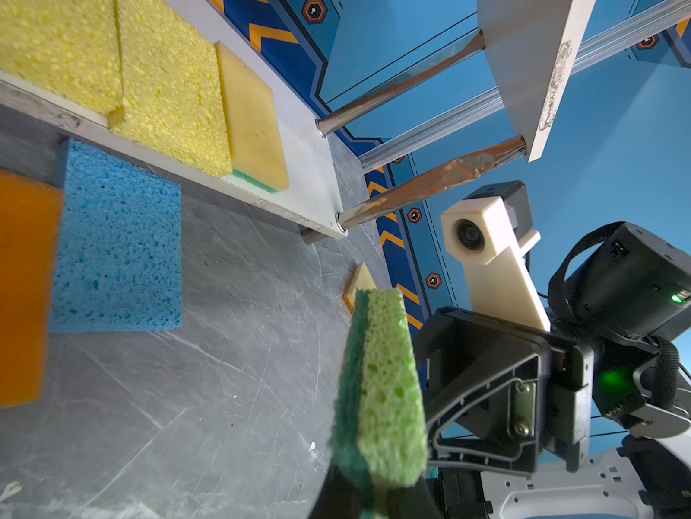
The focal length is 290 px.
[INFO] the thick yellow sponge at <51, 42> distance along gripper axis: 11.4 cm
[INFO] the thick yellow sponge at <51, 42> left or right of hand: left
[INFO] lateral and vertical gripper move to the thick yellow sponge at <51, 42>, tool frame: 15.8 cm left, 11.2 cm up
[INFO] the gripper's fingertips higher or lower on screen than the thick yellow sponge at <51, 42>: lower
